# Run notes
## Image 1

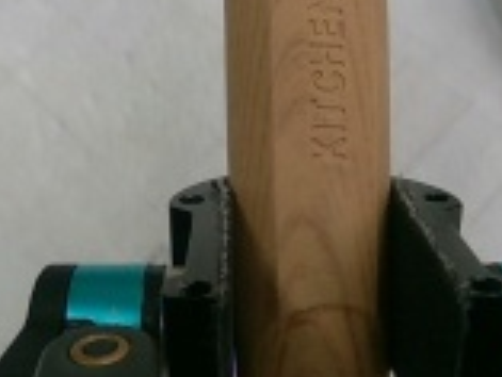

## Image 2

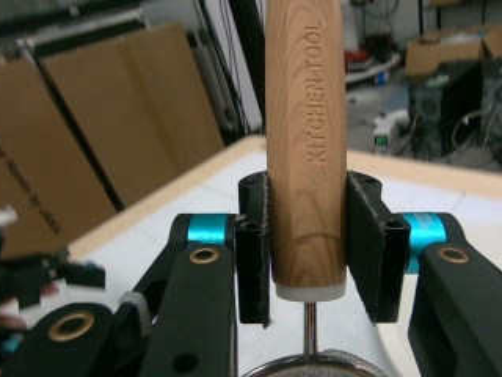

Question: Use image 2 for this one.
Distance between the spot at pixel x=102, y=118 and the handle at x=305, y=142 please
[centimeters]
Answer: 191.0 cm

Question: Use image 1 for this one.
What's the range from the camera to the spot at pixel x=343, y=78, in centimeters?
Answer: 9.0 cm

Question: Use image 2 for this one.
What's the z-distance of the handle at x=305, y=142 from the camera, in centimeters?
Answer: 9.5 cm

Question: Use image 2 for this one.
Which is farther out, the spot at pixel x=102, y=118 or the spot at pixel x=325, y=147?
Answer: the spot at pixel x=102, y=118

